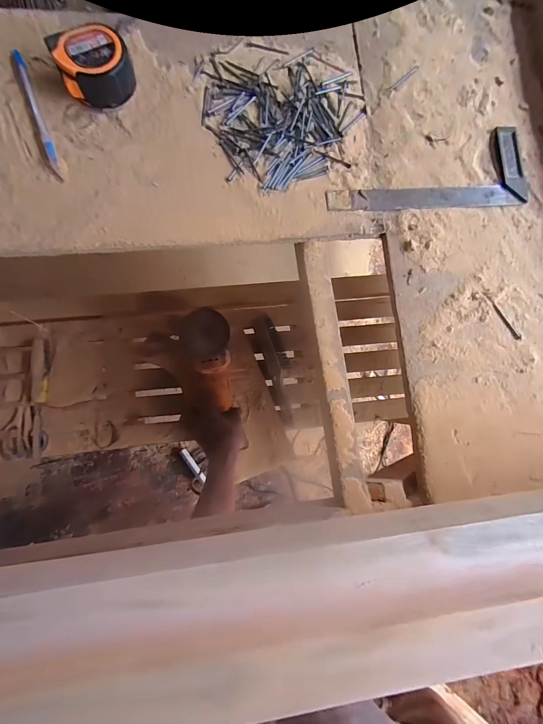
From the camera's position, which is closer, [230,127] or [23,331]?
[230,127]

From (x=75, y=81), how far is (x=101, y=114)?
33 millimetres

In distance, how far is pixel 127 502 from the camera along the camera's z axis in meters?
1.049

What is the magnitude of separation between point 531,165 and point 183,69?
0.452 metres

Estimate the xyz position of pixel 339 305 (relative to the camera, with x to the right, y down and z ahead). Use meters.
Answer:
(0.081, -0.069, 0.376)

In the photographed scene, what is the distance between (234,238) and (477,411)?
13.39 inches

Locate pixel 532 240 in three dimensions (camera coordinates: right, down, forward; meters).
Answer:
(0.324, -0.152, 0.389)

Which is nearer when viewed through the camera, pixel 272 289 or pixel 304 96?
pixel 304 96

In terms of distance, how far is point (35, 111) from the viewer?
0.354 metres

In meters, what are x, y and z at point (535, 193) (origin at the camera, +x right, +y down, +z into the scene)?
(0.333, -0.214, 0.395)

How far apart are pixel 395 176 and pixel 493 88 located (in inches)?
7.62

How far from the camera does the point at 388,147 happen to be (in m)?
0.391

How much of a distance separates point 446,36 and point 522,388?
473 mm

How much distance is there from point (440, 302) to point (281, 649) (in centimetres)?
36.1

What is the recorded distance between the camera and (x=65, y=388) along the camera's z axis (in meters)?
0.630

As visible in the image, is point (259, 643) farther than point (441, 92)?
No

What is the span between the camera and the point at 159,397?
64.8cm

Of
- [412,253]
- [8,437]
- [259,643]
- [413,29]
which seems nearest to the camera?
[259,643]

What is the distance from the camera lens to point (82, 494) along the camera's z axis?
103.7 cm

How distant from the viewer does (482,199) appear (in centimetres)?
39.0

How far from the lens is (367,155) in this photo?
1.280ft

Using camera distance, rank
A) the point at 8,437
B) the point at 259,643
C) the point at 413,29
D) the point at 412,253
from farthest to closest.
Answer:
the point at 8,437, the point at 413,29, the point at 412,253, the point at 259,643

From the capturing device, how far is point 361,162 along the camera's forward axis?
38.7 centimetres
